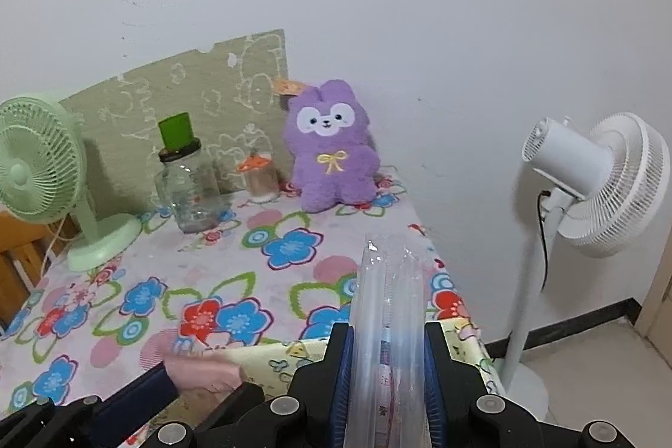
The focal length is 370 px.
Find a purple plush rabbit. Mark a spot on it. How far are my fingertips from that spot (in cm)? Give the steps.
Where the fingertips would meet: at (387, 343), depth ≈ 12.9 cm
Purple plush rabbit: at (326, 129), depth ≈ 54.5 cm
Ahead = object depth − fingertip depth = 54.5 − 12.9 = 41.6 cm
Right of the fingertips ≈ -9.1 cm
Down from the fingertips ≈ -20.9 cm
Straight-line distance = √(ahead² + right² + down²) = √(41.6² + (-9.1)² + (-20.9)²) = 47.4 cm
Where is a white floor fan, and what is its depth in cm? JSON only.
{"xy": [609, 175], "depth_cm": 56.1}
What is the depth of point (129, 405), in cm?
11.1
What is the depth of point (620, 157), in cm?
54.7
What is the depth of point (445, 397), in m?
0.08
